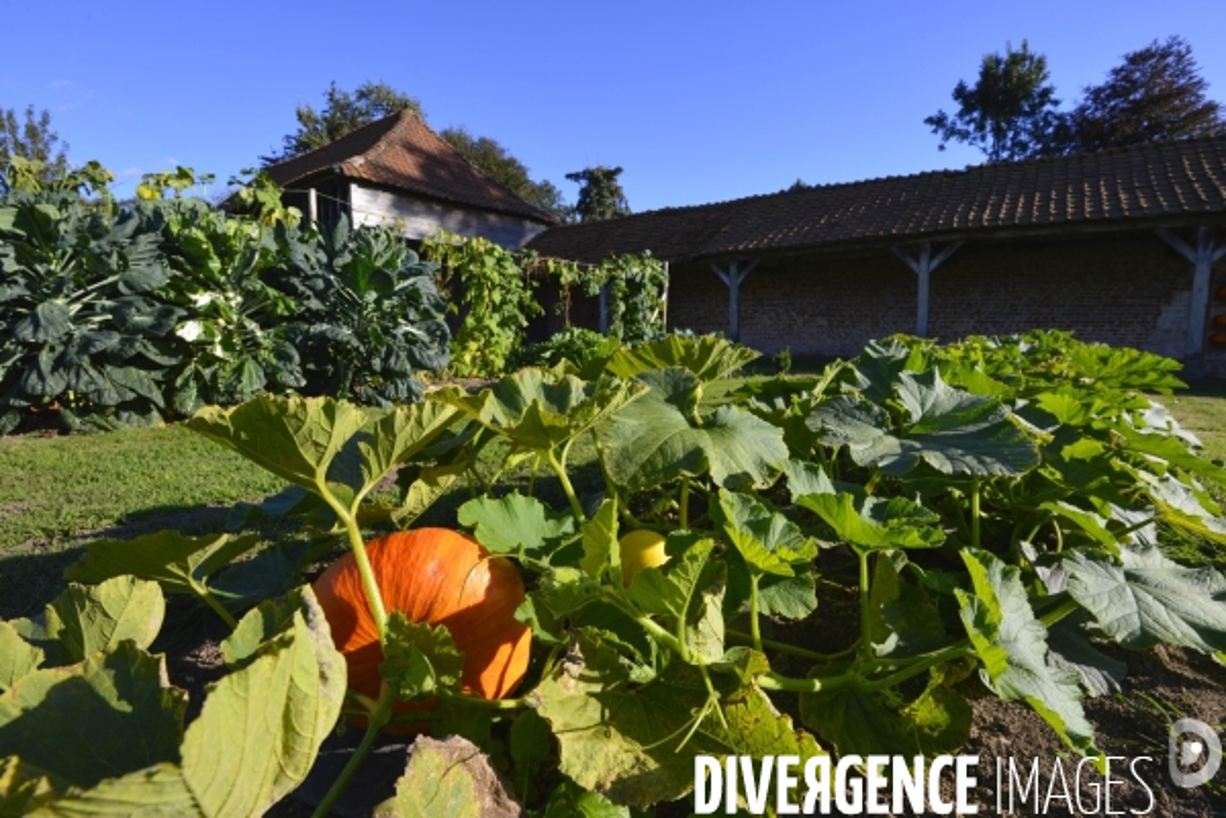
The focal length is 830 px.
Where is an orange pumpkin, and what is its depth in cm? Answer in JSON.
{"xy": [432, 600], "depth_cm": 134.5}
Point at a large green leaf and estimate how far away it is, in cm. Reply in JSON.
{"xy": [930, 432], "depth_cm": 143.6}
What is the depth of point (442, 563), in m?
1.355
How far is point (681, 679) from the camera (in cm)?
130.7
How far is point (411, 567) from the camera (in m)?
1.353
